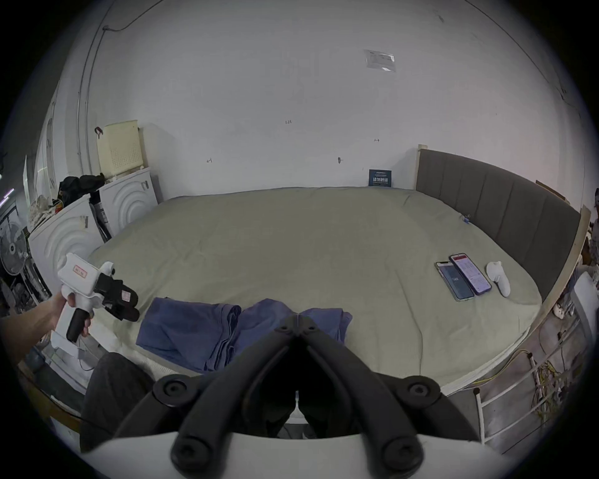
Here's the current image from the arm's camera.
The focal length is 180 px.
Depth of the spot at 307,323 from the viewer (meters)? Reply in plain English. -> It's 0.095 meters away.
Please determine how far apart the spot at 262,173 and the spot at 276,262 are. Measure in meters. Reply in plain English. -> Roughly 0.950 meters in a straight line.
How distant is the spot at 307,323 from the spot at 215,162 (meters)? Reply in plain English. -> Close to 1.424 meters.
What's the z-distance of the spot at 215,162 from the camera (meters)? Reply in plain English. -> Its depth is about 1.182 meters.
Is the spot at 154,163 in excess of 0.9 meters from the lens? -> yep
